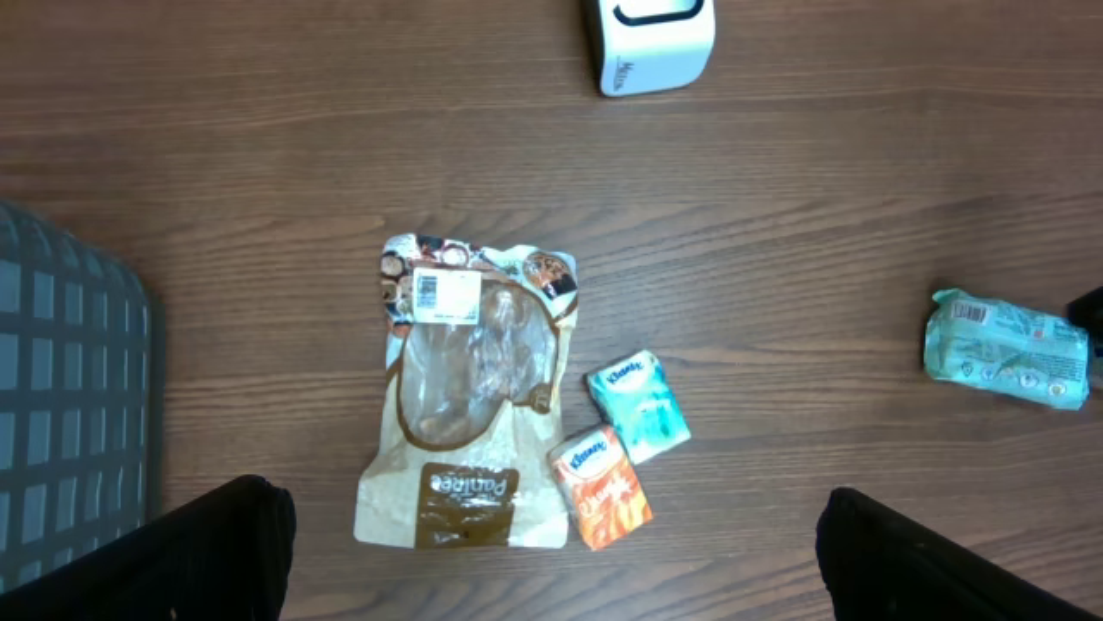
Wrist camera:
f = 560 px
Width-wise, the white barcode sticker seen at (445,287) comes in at 5 cm.
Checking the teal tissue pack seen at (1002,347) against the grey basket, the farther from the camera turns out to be the teal tissue pack.
